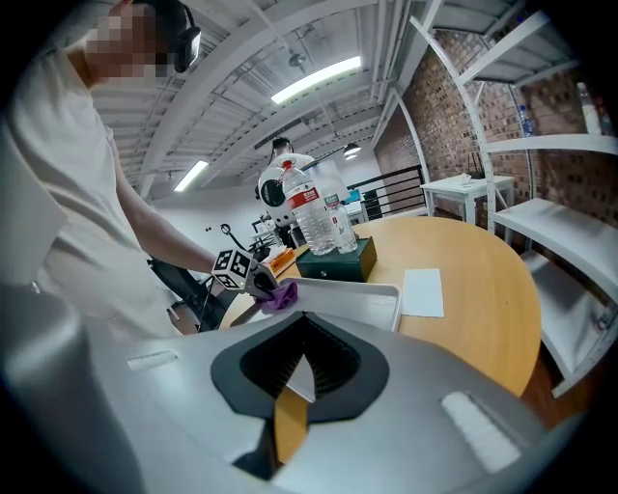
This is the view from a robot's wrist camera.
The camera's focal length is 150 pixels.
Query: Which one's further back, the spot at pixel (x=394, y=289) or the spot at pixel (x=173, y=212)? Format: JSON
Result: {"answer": "spot at pixel (x=173, y=212)"}
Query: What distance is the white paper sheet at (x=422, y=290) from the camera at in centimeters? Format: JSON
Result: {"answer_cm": 27}
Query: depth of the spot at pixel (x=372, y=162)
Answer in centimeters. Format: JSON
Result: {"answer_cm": 442}
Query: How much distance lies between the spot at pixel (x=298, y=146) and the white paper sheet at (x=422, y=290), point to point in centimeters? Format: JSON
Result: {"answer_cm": 437}
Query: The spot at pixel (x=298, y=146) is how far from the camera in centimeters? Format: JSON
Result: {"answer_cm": 361}
